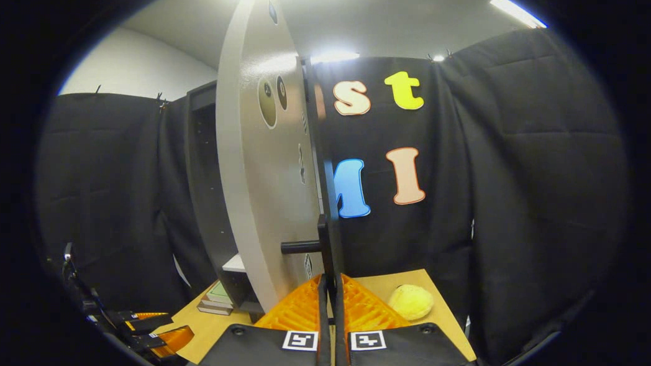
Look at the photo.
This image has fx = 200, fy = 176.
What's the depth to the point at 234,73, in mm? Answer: 94 millimetres
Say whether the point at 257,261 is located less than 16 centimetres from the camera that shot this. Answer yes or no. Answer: yes
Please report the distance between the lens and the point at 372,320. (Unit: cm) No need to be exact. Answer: 7 centimetres
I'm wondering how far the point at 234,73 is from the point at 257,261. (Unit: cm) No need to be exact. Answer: 13 centimetres
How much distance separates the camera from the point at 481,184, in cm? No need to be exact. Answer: 69 centimetres
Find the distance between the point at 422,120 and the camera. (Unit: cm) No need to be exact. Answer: 88 centimetres
